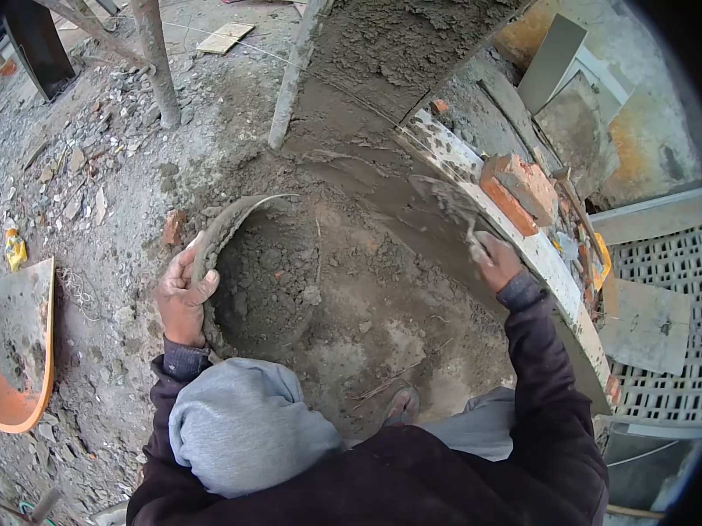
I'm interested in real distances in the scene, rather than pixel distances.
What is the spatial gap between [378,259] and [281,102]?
414mm

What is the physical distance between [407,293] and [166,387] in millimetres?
580

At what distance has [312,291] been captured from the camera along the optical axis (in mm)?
464

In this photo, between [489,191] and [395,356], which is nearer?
[489,191]

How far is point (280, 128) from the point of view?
491 mm

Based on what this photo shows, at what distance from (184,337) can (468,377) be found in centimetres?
79.6

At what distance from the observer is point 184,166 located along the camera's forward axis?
1.652 feet

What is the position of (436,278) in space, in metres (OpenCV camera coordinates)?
(0.240, 0.042, 0.726)

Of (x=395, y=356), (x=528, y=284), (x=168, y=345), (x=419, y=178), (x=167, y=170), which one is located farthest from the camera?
(x=395, y=356)

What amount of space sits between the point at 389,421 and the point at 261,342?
39.1 cm

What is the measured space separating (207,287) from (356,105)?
13.26 inches

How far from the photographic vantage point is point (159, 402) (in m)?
0.227

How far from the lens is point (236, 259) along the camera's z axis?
1.503 ft

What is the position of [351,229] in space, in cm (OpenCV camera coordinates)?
(0.2, -8.2, 65.8)

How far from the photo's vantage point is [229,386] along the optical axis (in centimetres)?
20.7

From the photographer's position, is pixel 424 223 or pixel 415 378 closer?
pixel 424 223

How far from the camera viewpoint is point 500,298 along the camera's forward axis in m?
0.345

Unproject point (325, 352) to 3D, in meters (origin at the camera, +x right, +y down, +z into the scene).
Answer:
(-0.053, 0.195, 0.564)

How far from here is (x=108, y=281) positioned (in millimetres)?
419

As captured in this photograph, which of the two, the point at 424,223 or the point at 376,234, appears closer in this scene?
the point at 424,223

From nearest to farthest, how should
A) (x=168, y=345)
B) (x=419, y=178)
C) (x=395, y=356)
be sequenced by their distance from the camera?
(x=168, y=345) → (x=419, y=178) → (x=395, y=356)

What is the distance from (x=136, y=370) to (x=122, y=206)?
377 mm

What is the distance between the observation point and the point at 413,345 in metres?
0.675
